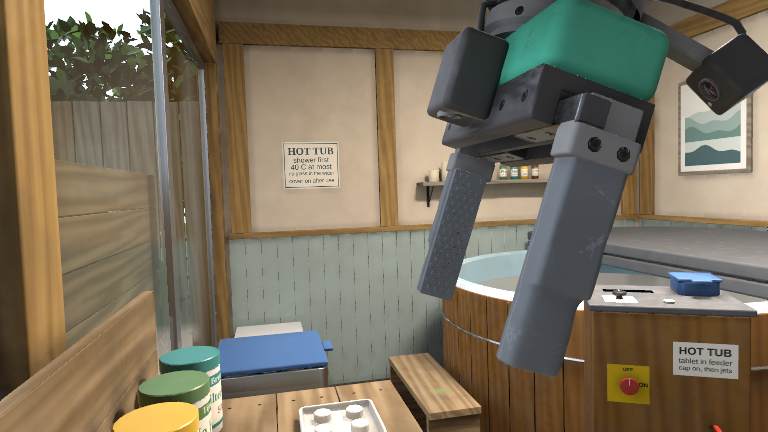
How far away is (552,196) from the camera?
0.168 metres

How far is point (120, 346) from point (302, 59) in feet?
8.782

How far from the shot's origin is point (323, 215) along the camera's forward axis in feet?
10.599

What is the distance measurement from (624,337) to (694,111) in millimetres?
2498

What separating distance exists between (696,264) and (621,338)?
96.6 centimetres

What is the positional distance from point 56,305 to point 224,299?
8.000 feet

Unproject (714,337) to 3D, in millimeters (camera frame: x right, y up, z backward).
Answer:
(865, -318, -1300)

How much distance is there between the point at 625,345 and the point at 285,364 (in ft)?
3.045

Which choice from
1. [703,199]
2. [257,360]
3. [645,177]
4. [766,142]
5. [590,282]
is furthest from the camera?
[645,177]

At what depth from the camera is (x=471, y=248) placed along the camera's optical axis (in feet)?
11.343

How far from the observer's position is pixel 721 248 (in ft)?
7.248

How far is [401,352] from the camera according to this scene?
3.376m

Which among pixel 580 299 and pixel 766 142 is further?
pixel 766 142

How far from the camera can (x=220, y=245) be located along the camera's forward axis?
2.995 m

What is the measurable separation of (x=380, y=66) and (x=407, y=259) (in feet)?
4.228

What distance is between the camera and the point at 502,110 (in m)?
0.202

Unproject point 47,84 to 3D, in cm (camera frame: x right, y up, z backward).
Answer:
(-45.2, 17.7, -66.7)

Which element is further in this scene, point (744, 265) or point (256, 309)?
point (256, 309)

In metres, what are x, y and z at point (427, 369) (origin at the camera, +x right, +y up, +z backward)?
(0.213, -0.753, -2.436)

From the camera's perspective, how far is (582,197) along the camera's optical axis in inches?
6.44

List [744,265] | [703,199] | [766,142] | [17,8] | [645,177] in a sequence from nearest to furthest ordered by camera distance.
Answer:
1. [17,8]
2. [744,265]
3. [766,142]
4. [703,199]
5. [645,177]

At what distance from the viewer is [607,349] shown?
4.522ft
